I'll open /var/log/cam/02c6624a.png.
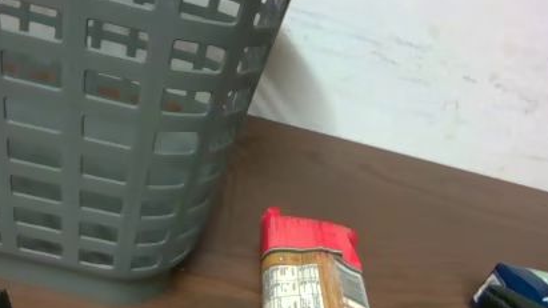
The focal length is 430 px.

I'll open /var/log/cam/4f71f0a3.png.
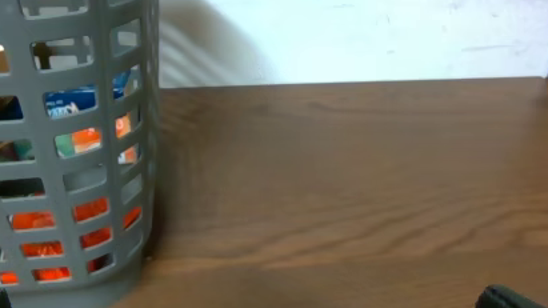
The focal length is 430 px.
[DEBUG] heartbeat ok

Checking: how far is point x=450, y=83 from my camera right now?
Approximately 670 millimetres.
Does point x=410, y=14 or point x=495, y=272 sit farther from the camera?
Probably point x=410, y=14.
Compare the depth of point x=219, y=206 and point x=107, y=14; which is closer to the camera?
Closer: point x=107, y=14
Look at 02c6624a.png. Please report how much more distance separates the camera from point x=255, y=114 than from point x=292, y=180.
132 millimetres farther.
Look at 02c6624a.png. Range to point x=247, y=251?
The camera is 371 millimetres from point x=247, y=251.
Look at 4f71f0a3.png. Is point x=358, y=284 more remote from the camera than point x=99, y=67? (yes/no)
yes
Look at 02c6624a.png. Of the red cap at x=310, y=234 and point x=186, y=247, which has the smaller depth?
Point x=186, y=247, I think.
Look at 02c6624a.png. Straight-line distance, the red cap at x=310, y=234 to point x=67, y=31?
Just about 251 millimetres.
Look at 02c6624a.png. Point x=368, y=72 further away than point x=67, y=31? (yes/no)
yes
